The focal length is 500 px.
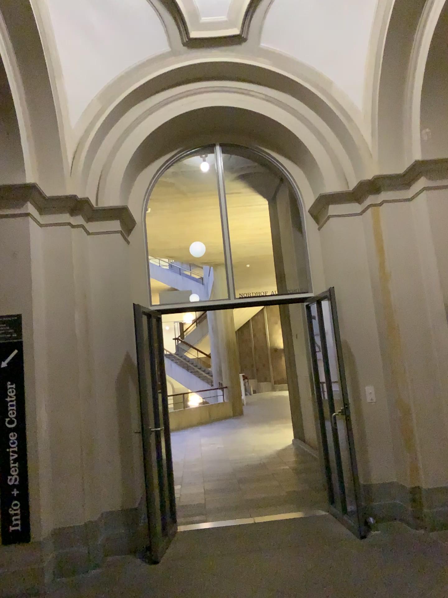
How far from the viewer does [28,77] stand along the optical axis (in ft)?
13.1

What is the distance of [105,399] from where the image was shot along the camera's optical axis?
4.43 metres

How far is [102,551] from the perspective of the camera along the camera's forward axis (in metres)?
4.09

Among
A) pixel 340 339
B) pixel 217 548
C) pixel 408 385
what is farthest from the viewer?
pixel 340 339

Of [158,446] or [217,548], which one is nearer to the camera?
[217,548]

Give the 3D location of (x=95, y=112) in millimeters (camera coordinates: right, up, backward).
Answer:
(-1172, 1659, -4570)

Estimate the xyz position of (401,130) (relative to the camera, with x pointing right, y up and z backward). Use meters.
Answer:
(1.58, 1.43, -4.40)

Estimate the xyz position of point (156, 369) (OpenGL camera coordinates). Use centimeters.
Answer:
(-64, -73, -473)

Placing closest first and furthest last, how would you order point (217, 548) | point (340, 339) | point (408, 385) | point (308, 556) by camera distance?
point (308, 556) → point (217, 548) → point (408, 385) → point (340, 339)

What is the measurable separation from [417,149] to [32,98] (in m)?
3.32

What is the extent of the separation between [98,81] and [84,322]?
2.20 meters

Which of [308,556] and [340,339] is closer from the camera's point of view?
[308,556]

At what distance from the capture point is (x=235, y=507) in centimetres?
497

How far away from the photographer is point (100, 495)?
13.8ft

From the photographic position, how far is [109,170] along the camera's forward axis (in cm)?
472

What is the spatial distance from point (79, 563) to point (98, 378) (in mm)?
1458

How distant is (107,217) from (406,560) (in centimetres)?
381

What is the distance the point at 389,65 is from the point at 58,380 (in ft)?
13.0

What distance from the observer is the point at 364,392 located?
4.72 m

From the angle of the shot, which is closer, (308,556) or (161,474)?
(308,556)

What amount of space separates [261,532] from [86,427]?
1.78 metres

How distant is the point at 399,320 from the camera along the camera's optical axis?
14.8ft

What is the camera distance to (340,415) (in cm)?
452
